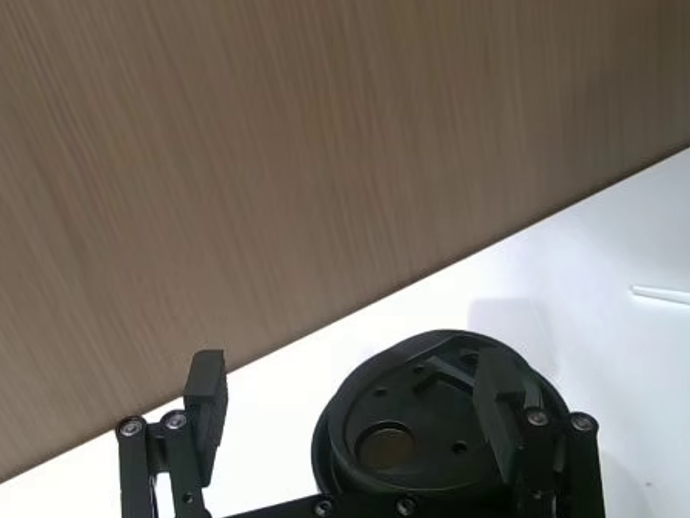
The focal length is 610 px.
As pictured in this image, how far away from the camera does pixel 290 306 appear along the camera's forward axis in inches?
17.18

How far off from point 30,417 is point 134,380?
67 millimetres

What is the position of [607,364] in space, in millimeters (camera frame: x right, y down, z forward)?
(152, 61, 355)

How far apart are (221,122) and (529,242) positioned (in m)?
0.263

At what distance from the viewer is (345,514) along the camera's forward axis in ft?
0.426

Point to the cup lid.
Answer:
[411, 432]

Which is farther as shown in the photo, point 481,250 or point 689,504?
point 481,250

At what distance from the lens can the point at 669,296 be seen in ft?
1.289

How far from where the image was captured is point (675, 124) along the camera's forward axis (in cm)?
55.0

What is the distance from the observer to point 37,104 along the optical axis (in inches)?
12.52

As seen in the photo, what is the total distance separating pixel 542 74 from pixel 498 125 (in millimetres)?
53

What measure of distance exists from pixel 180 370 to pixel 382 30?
26.5cm

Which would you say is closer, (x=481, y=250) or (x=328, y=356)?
(x=328, y=356)

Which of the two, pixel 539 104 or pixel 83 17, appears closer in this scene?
pixel 83 17

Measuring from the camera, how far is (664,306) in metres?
0.387

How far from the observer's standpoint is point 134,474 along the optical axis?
14.6 cm

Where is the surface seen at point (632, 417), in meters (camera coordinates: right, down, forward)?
(0.149, 0.082, 0.318)

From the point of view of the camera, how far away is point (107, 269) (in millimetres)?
367
